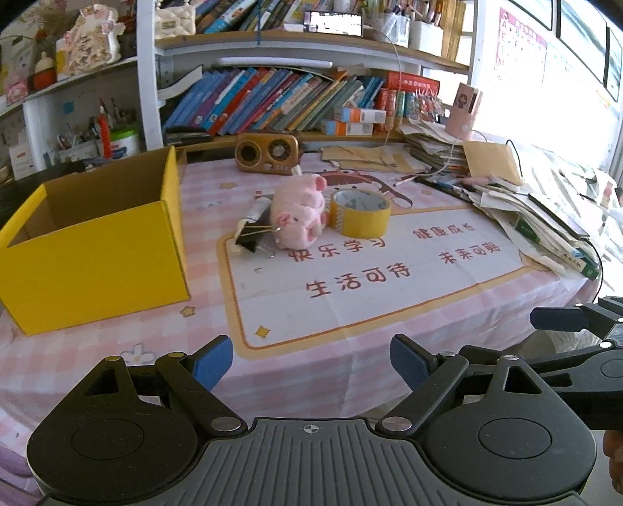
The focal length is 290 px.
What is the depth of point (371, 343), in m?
0.264
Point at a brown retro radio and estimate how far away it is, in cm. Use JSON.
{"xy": [260, 151], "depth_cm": 54.7}
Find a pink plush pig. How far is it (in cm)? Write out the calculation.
Position in the image: (297, 209)
Endpoints: (270, 211), (324, 211)
Size in pixels = 324 - 270 = 54 px
Actual size ~ 7.0 cm
Distance = focal length * actual size / size in pixels = 290 * 7.0 / 54 = 37.6 cm
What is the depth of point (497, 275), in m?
0.355
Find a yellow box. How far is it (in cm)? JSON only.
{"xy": [94, 246], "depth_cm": 20.9}
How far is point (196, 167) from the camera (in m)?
0.614
